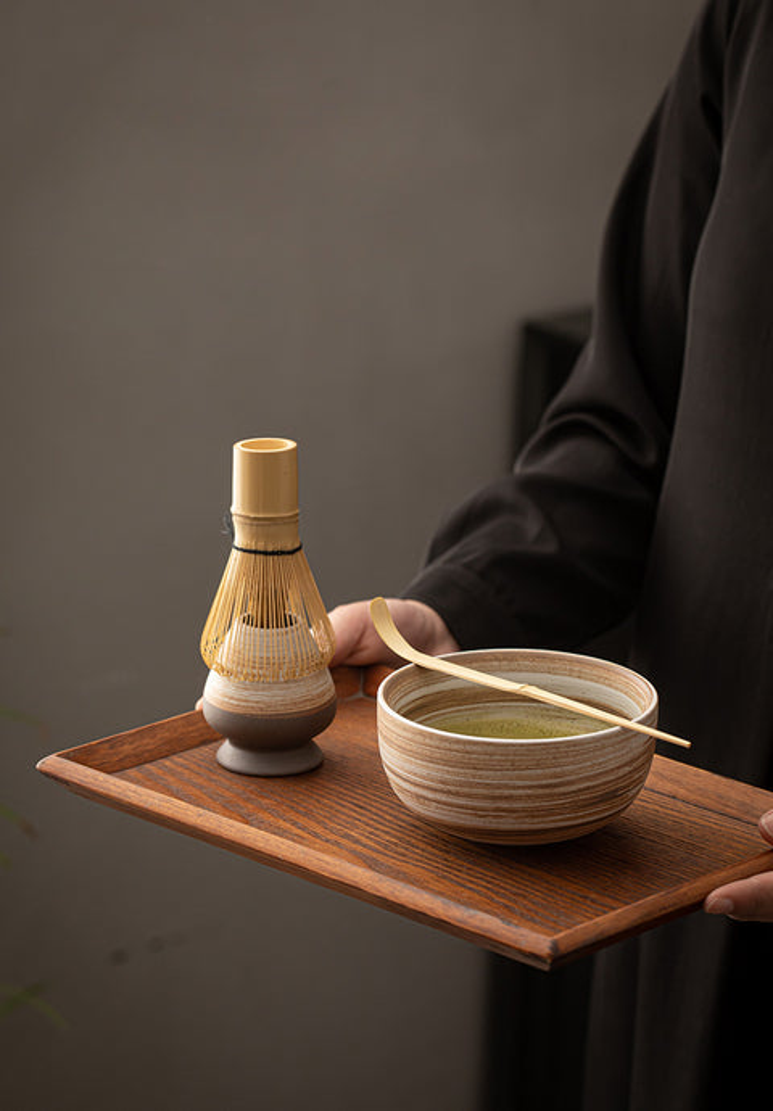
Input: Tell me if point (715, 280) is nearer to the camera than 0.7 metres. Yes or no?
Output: no
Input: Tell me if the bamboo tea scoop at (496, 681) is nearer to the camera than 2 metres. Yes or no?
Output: yes
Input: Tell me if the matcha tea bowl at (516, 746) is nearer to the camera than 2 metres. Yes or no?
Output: yes
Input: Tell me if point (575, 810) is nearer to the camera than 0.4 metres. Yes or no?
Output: no
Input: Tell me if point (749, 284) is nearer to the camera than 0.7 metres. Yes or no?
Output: no
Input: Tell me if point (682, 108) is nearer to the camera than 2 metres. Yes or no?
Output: yes
